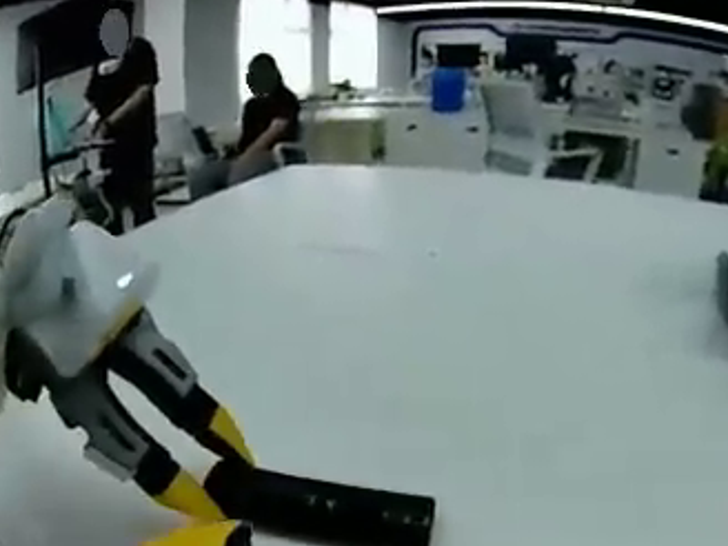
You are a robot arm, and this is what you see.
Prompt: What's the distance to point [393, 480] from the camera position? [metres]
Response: Maybe 0.289 m.

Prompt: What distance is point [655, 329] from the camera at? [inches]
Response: The depth is 16.2 in.

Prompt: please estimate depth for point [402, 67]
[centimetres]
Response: That's 510.3 cm.

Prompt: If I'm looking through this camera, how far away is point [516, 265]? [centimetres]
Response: The depth is 58.9 cm.

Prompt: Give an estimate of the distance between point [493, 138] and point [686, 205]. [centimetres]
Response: Best guess: 145.2 cm.

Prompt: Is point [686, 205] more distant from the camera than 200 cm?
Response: No.

